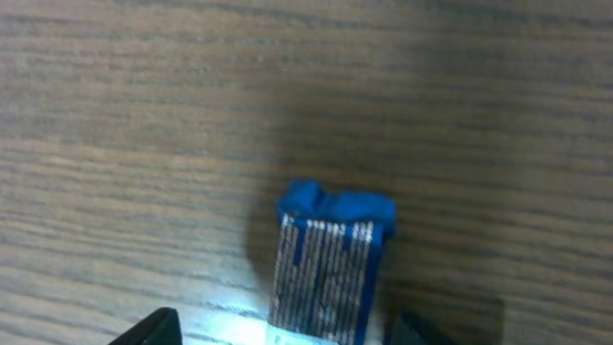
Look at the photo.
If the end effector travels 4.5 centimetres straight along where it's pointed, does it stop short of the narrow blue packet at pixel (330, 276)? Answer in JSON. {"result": false}
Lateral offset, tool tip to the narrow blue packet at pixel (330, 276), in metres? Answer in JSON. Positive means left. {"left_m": -0.015}
